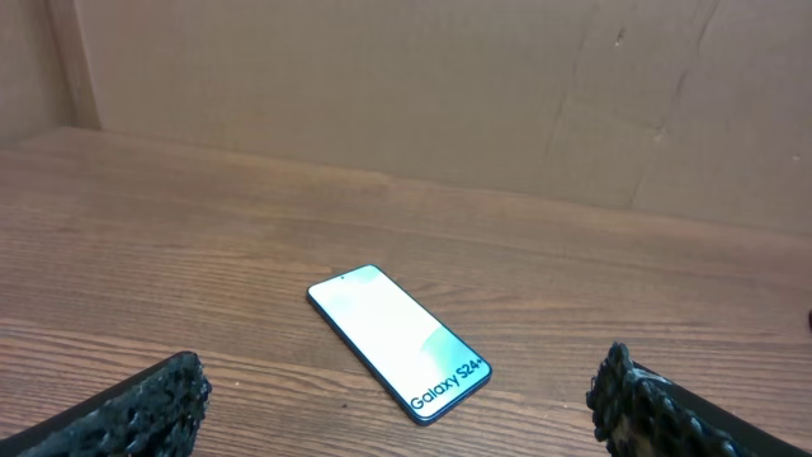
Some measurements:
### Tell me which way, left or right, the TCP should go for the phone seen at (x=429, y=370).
Right

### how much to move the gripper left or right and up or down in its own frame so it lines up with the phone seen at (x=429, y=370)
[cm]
1.7 centimetres to the right, 15.2 centimetres down

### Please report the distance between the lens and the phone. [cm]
Around 30.1 centimetres

